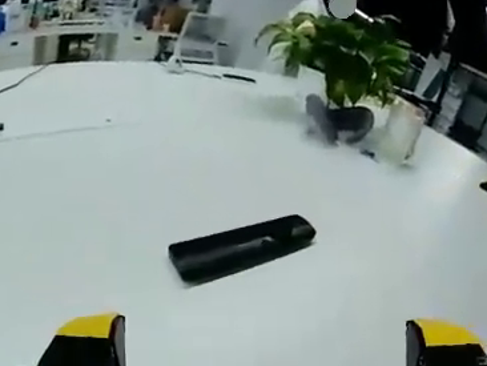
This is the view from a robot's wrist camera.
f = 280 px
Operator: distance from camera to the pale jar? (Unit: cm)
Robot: 59.1 cm
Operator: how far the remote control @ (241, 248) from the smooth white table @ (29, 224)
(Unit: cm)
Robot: 21.3 cm
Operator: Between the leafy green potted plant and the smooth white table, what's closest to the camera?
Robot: the smooth white table
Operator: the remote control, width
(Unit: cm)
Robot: 4.1 cm
